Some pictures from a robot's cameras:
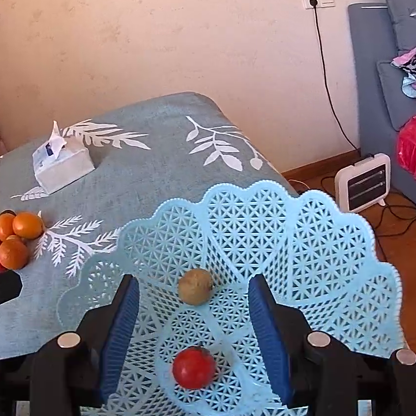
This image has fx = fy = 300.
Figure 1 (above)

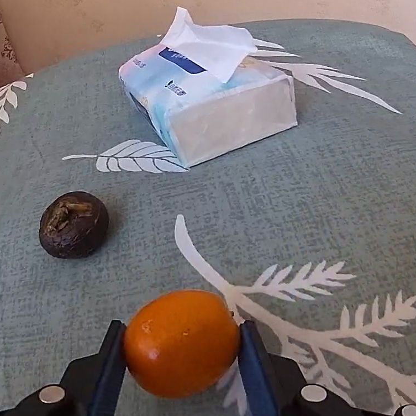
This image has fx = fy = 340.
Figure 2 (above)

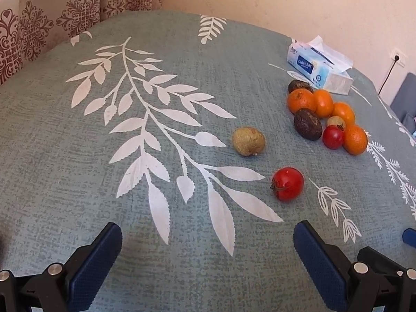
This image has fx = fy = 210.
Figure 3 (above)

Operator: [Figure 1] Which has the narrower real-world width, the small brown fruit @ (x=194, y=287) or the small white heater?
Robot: small brown fruit
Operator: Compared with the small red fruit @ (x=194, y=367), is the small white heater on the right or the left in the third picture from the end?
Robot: right
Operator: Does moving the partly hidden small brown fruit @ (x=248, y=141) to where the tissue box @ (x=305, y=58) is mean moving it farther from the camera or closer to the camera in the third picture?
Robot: farther
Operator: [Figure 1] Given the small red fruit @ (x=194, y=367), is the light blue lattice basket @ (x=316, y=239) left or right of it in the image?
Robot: right
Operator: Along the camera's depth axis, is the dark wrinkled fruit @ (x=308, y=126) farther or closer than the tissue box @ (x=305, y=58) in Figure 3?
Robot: closer
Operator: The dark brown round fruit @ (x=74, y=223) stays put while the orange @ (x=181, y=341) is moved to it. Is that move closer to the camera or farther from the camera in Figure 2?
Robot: farther
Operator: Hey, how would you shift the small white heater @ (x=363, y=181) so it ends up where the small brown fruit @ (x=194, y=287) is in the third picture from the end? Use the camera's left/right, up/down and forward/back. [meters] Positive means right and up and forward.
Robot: [-0.753, -0.173, -0.950]
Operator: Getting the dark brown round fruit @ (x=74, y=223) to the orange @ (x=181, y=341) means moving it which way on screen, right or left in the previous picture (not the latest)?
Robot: right
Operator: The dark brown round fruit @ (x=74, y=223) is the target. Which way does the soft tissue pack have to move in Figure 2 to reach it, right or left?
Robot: left
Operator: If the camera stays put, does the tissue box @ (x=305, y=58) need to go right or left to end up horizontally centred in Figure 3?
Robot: left
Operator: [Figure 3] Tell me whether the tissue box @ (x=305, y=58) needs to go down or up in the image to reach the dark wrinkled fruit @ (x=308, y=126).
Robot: down
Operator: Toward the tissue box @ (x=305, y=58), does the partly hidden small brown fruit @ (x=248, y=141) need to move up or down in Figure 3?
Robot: up
